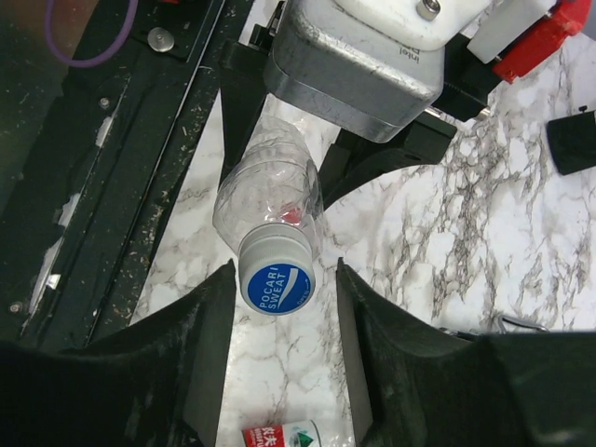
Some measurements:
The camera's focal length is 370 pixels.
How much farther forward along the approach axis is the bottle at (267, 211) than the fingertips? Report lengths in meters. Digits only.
0.033
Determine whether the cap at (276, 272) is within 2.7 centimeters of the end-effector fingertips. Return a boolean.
true
